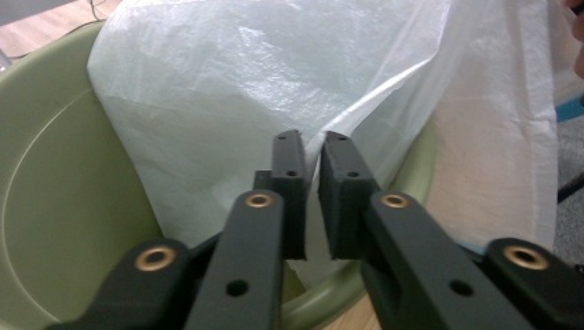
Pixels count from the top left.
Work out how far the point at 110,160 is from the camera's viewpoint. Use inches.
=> Roughly 8.2 in from the viewpoint.
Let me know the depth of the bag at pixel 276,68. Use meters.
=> Around 0.150 m.
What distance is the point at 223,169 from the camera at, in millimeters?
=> Estimated at 167 mm.
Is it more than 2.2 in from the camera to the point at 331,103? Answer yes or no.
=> yes
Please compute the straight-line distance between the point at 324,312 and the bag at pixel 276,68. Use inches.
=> I'd say 4.4 in.
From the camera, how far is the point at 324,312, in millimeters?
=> Around 85 mm.
